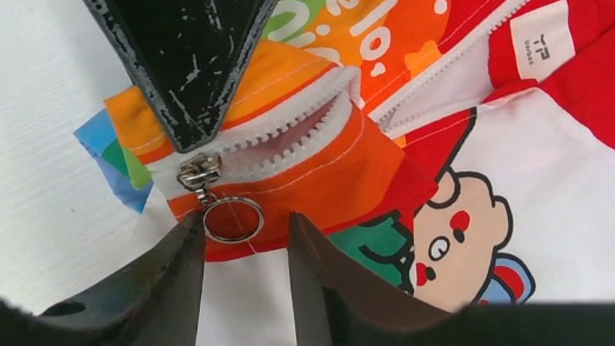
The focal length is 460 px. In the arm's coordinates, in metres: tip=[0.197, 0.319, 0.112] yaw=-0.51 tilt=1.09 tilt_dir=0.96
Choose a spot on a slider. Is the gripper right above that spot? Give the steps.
Slider: pixel (198, 172)
Where the gripper would land: (246, 223)
Gap right in the picture ~ -0.017 m
Gap up in the picture ~ 0.014 m
Picture right, in the arm's axes = (cos(yaw), sin(yaw)) = (cos(-0.51), sin(-0.51)) = (0.873, -0.488)
Picture up, in the arm's axes = (-sin(yaw), cos(yaw)) = (0.488, 0.873)
Move = gap right * picture right + gap up * picture up = -0.017 * (0.873, -0.488) + 0.014 * (0.488, 0.873) = (-0.008, 0.021) m
Target = tip + move = (0.197, 0.319) + (-0.008, 0.021) = (0.189, 0.340) m
Distance to move = sqrt((-0.008)**2 + 0.021**2) = 0.022 m
Lined up (within 0.02 m)? 0.022 >= 0.02, so no
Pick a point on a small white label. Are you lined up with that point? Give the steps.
Small white label: pixel (539, 40)
Where the gripper would land: (246, 223)
Gap right in the picture ~ 0.188 m
Gap up in the picture ~ 0.115 m
Picture right, in the arm's axes = (cos(yaw), sin(yaw)) = (cos(-0.51), sin(-0.51)) = (0.873, -0.488)
Picture up, in the arm's axes = (-sin(yaw), cos(yaw)) = (0.488, 0.873)
Move = gap right * picture right + gap up * picture up = 0.188 * (0.873, -0.488) + 0.115 * (0.488, 0.873) = (0.220, 0.009) m
Target = tip + move = (0.197, 0.319) + (0.220, 0.009) = (0.417, 0.328) m
Distance to move = sqrt(0.220**2 + 0.009**2) = 0.220 m
Lined up (within 0.02 m)? 0.220 >= 0.02, so no
